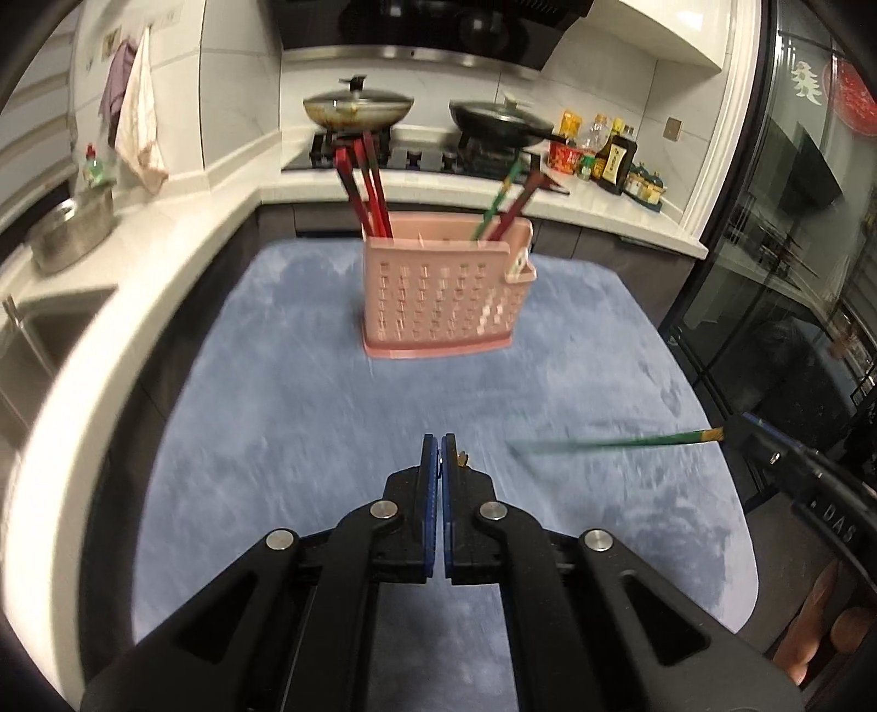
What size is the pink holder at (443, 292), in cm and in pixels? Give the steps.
Physical size ≈ 16.4 cm
Opposite edges: (449, 355), (450, 213)
Size in pixels = √((450 - 449)² + (355 - 213)²) = 142 px
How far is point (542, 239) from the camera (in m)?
0.808
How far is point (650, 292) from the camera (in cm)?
97.2
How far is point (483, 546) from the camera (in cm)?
7.2
